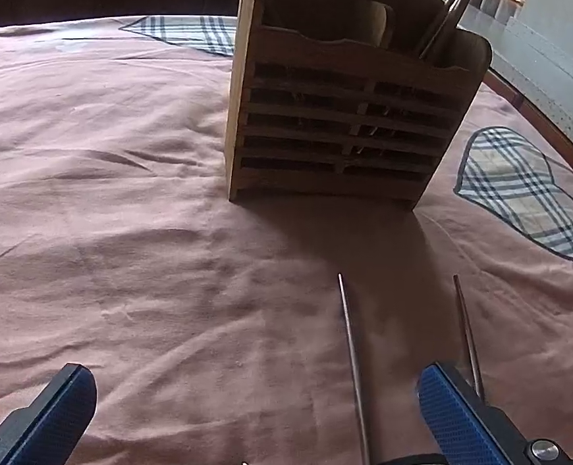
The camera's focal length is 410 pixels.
Operator: the depth at point column 79, row 400?
Robot: about 95 millimetres
Operator: the depth at point column 55, row 302?
Robot: about 179 millimetres
Operator: the depth at point column 250, row 191?
Robot: about 268 millimetres
Operator: the depth at point column 20, row 435?
Robot: about 67 millimetres
Operator: the depth at point column 488, row 438?
Robot: about 76 millimetres
Operator: the depth at point column 465, row 202?
Robot: about 320 millimetres
Operator: Depth to point column 6, row 128, please.
Robot: about 262 millimetres
